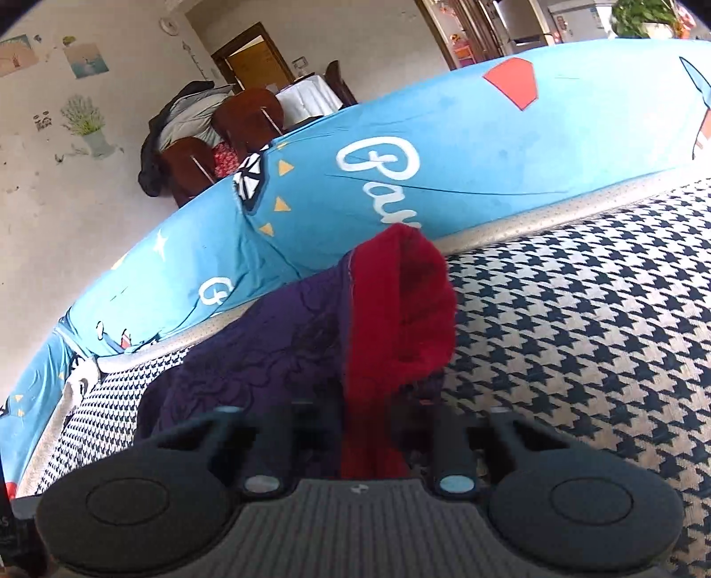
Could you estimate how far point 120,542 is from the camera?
0.033 meters

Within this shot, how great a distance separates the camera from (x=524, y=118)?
26.6cm

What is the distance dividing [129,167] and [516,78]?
1.869m

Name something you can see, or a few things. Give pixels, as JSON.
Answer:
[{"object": "garment", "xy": [266, 351]}]

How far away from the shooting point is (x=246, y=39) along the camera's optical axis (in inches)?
115.31

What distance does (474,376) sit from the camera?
215mm

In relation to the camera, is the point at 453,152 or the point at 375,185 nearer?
the point at 453,152

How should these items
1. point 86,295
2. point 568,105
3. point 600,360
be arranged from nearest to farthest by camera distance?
point 600,360, point 568,105, point 86,295

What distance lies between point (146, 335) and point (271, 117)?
1.244 meters

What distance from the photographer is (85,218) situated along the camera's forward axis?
1.080 meters

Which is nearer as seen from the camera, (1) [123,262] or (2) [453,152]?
(2) [453,152]

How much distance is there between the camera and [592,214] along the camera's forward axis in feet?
0.858

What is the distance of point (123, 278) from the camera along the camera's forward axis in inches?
19.91

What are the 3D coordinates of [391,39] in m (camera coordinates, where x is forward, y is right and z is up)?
(2.839, 0.380, 3.077)

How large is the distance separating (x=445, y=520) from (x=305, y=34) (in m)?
4.390

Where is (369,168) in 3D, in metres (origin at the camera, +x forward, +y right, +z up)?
(0.330, 0.012, 0.149)

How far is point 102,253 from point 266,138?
951 millimetres

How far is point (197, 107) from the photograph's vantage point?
122.8 centimetres
